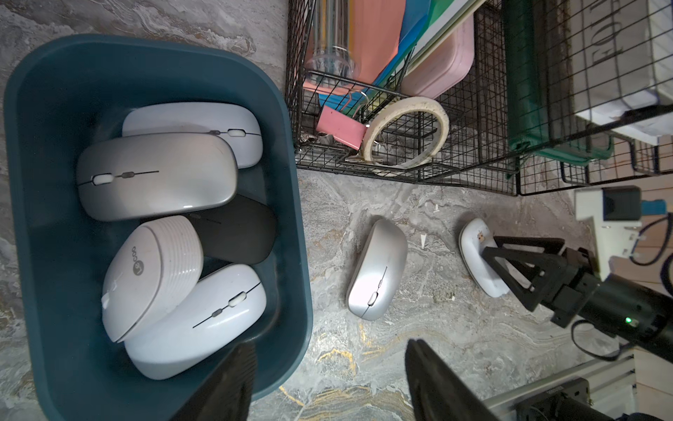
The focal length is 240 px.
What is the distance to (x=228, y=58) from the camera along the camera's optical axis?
0.175m

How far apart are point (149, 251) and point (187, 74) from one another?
0.422 feet

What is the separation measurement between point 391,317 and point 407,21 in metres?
0.280

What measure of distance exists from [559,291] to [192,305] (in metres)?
0.371

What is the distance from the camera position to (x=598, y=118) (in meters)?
0.190

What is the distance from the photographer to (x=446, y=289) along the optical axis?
32.7cm

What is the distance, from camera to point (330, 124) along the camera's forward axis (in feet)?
0.752

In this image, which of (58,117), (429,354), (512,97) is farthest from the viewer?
(512,97)

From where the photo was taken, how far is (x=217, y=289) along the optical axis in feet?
0.671

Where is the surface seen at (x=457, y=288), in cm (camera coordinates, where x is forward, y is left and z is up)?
(33.5, -18.1, -9.7)

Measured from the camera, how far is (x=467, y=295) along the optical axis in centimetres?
34.1

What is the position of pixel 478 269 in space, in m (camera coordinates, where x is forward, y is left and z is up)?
(0.328, -0.207, -0.071)

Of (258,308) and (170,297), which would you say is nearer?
(170,297)

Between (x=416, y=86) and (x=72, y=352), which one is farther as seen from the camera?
(x=416, y=86)

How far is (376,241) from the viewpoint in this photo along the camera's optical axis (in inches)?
10.59

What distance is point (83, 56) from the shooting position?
14.7cm

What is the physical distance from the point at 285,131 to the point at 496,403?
0.463m
